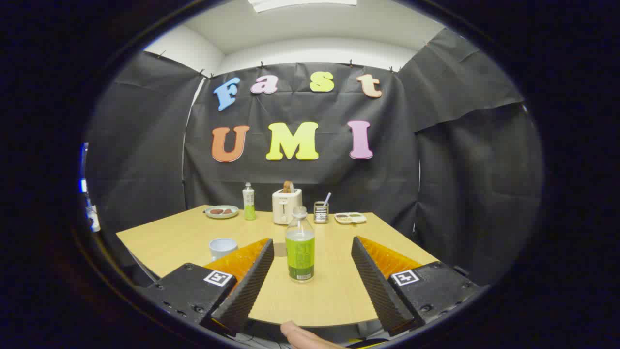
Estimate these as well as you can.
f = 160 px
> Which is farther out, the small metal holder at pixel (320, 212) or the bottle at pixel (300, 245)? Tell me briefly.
The small metal holder, I'd say.
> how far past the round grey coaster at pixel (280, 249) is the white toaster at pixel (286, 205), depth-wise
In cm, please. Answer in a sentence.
It's 23 cm deeper.
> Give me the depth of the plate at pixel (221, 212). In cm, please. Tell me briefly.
Maybe 75 cm.
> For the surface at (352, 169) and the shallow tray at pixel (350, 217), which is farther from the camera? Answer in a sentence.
I think the surface at (352, 169).
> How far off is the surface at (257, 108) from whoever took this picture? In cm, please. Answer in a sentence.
That's 99 cm.
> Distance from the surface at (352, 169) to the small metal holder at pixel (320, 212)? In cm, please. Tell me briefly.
About 41 cm, straight-line.
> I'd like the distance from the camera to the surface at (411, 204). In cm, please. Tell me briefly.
93 cm or so.
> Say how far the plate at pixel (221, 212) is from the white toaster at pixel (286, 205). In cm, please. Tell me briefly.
Roughly 42 cm.
